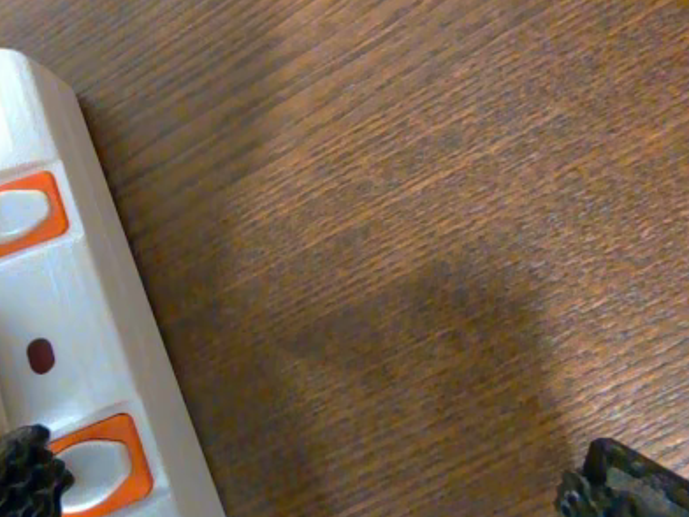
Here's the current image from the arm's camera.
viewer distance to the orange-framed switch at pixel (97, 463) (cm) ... 10.0
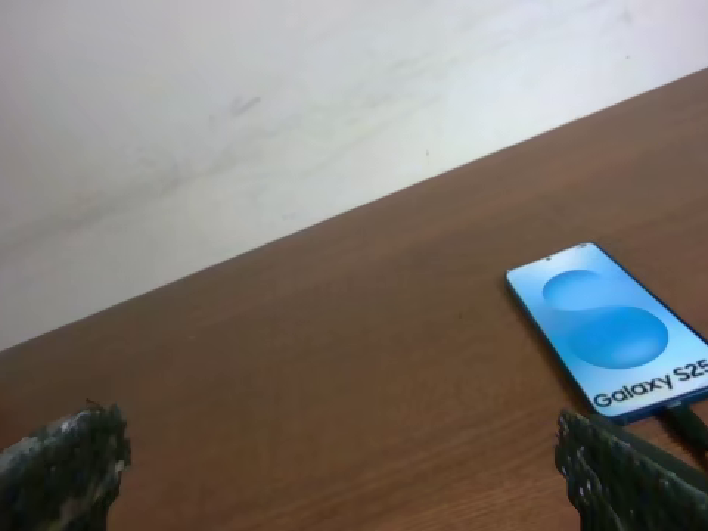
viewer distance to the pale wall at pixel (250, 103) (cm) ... 56.2
